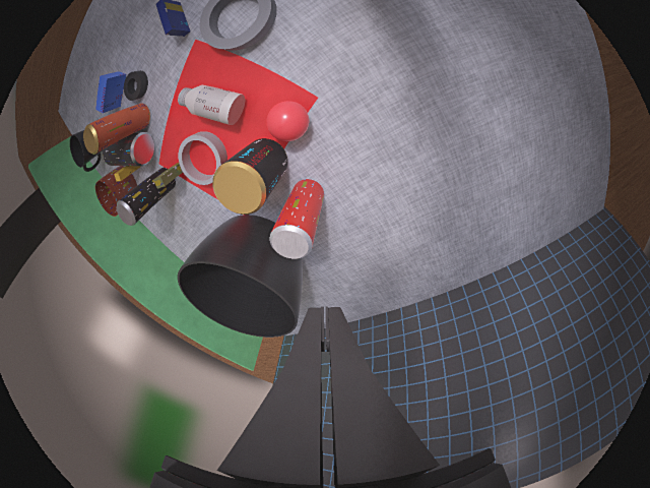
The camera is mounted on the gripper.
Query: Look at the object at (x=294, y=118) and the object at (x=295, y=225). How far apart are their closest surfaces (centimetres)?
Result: Roughly 7.2 cm.
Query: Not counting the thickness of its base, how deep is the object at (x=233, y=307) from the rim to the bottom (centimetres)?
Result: Roughly 14.4 cm.
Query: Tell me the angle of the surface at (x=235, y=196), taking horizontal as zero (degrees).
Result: Roughly 0 deg.
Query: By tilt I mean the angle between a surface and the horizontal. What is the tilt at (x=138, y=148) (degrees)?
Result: Roughly 89 deg.
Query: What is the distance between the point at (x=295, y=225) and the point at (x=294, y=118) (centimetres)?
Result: Roughly 13.1 cm.
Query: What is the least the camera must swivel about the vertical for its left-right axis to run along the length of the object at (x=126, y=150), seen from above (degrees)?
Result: Roughly 9 deg.
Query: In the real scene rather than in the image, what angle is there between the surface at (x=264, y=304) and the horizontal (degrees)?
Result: Roughly 82 deg.
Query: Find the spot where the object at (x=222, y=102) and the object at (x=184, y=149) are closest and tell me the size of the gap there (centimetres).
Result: Roughly 3.4 cm.
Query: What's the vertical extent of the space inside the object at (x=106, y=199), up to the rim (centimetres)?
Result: Roughly 6.7 cm.
